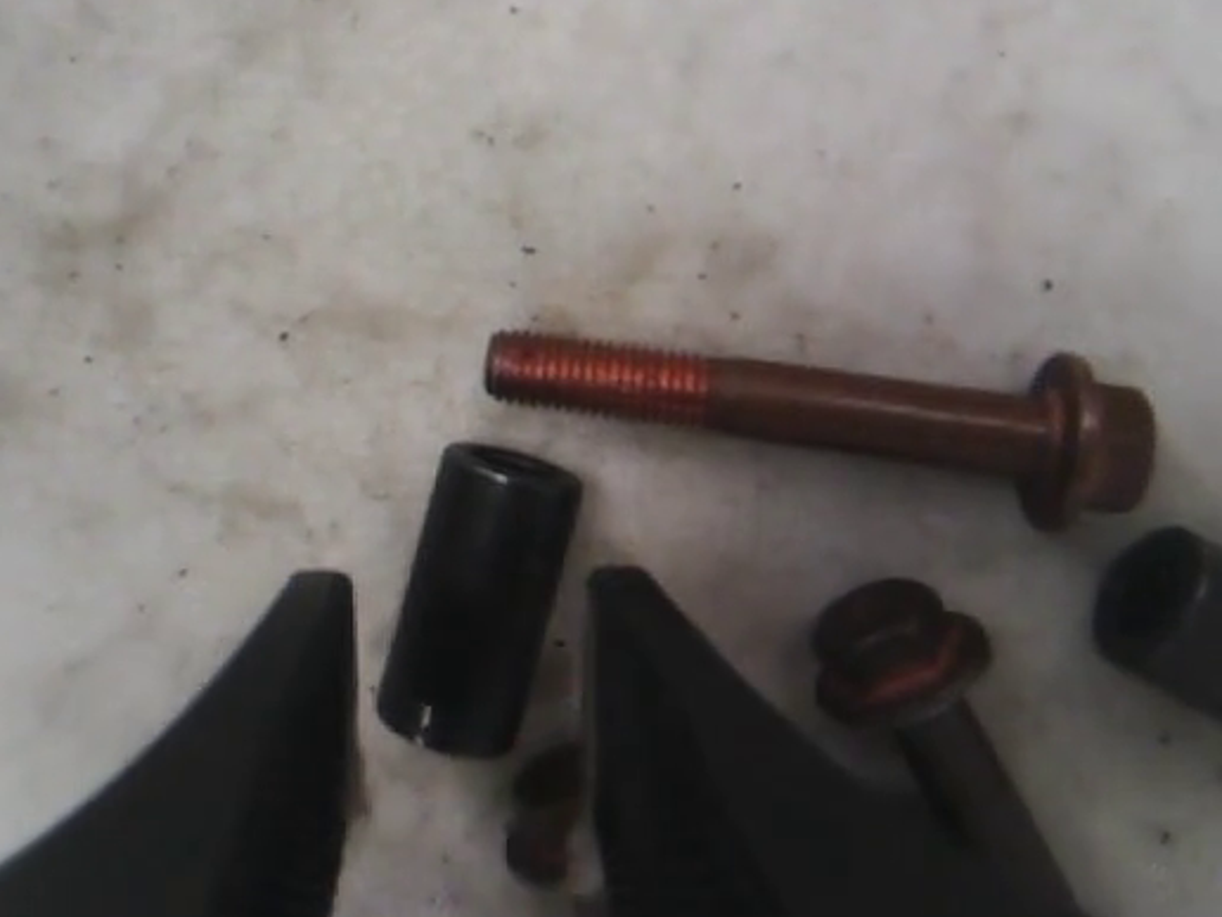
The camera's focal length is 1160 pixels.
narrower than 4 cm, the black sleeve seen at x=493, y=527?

Yes.

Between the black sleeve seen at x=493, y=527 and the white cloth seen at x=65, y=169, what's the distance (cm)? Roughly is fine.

About 7 cm.

